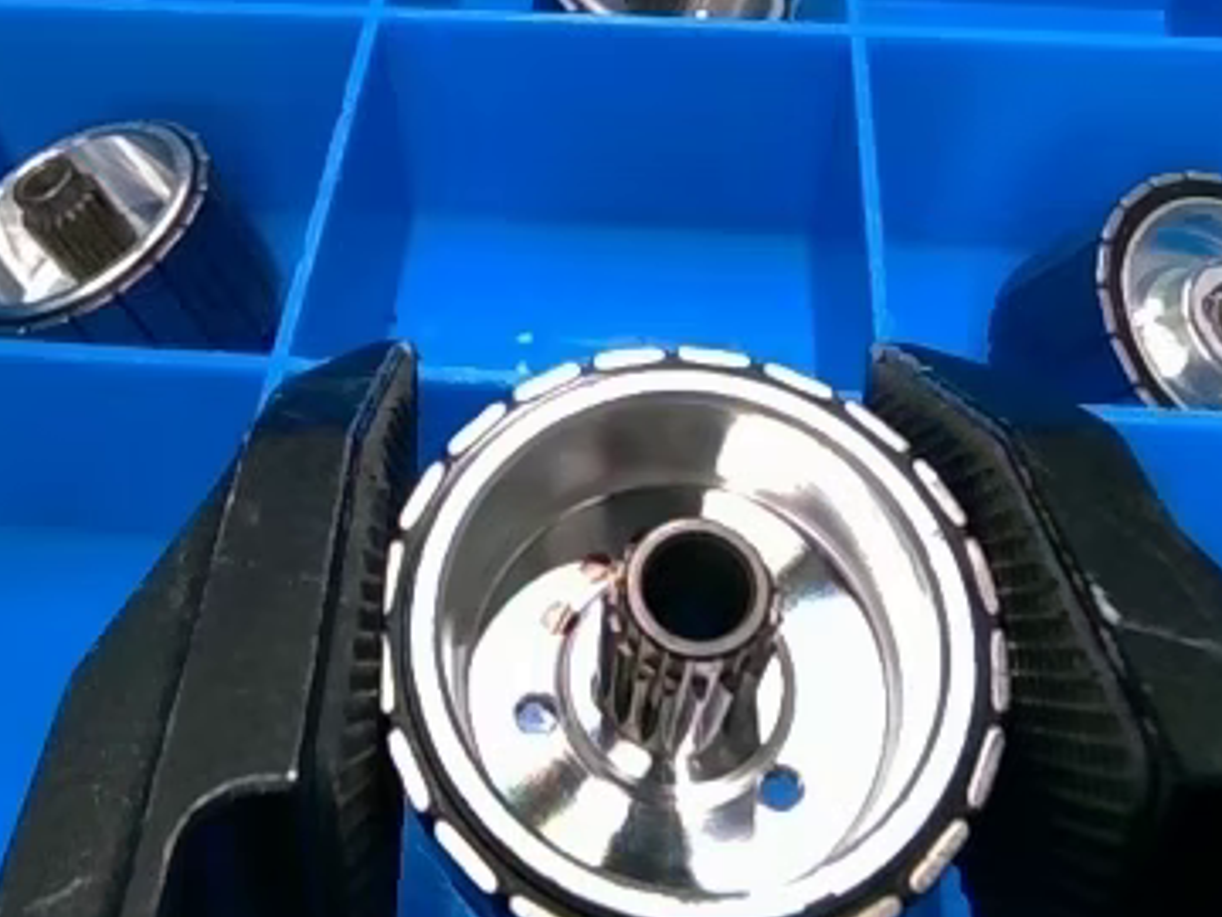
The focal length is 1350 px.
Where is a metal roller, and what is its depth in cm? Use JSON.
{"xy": [697, 670], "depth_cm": 7.3}
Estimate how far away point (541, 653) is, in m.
0.081
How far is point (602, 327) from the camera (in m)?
0.165
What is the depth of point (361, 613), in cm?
7.3
